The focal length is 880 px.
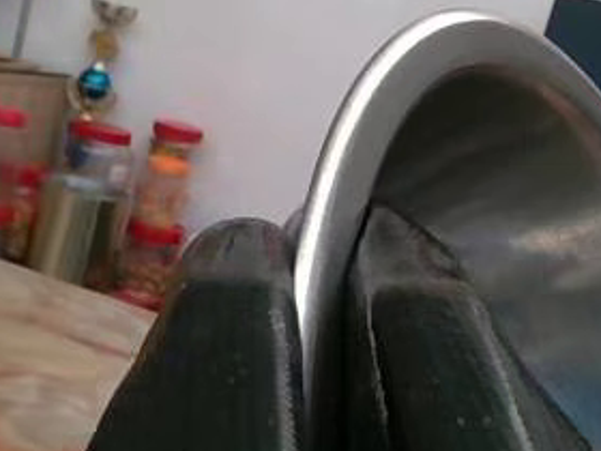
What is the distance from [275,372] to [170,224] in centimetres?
146.0

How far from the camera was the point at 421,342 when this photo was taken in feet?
0.23

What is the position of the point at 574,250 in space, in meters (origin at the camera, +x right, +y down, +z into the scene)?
(0.054, 0.005, 0.178)

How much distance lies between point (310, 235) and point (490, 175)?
0.08 meters

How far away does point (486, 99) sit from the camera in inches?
5.62

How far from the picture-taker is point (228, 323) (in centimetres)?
7.0

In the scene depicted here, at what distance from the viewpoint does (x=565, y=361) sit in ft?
0.60

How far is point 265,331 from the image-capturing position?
0.07 m

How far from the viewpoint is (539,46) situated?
144mm

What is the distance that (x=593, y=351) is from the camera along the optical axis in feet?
0.60

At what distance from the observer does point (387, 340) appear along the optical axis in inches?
2.80

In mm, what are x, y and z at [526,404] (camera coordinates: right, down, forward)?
(17, 13, 66)

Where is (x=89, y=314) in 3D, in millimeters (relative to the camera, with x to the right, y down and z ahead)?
(-220, 93, 891)

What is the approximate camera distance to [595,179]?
0.17 metres
